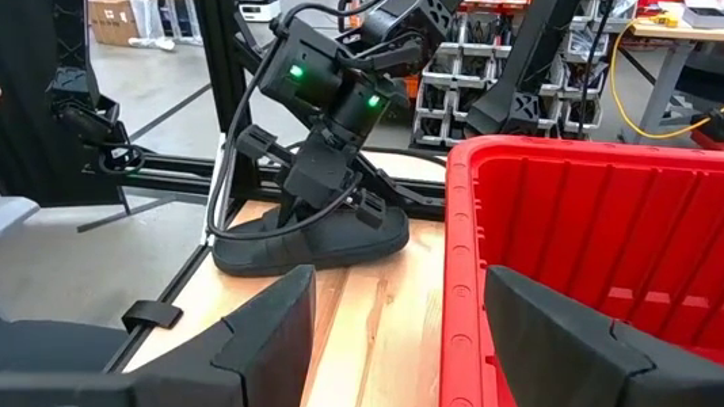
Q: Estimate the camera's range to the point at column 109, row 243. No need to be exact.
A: 1.8 m.
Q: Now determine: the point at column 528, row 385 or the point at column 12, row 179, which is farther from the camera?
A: The point at column 12, row 179.
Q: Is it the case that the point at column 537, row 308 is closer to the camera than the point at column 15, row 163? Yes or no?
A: Yes.
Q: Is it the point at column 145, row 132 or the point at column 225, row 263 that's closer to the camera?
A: The point at column 225, row 263.
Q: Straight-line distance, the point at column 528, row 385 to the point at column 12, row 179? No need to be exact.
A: 2.4 m.
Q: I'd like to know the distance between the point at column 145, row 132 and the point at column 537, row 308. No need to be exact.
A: 3.0 m.
